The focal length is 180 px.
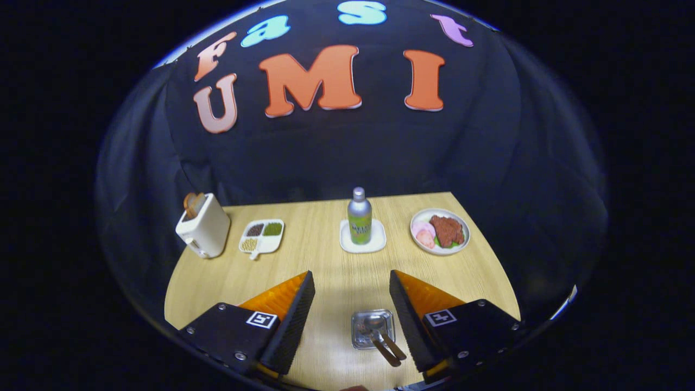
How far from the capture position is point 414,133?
615mm

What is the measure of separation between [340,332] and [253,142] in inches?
32.69

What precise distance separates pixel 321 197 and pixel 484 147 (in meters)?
0.834

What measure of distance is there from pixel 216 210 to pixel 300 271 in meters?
0.412

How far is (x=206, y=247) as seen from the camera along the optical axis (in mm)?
426

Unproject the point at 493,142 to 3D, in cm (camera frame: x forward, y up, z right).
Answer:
(59.0, 32.9, 67.3)

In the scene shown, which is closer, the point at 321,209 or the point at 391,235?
the point at 391,235

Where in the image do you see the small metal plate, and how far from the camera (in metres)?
[360, 331], 0.265 metres

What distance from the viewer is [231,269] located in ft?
1.431

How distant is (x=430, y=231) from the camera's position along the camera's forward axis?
499mm

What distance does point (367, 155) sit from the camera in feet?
2.269

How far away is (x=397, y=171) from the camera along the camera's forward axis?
736 mm

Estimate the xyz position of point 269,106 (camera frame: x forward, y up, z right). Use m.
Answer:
(0.539, 0.429, -0.319)

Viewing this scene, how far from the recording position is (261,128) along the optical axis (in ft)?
1.995

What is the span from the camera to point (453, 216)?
531mm

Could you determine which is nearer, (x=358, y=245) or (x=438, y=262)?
(x=438, y=262)

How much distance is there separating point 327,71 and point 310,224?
2.085 feet

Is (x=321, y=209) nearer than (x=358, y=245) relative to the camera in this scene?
No
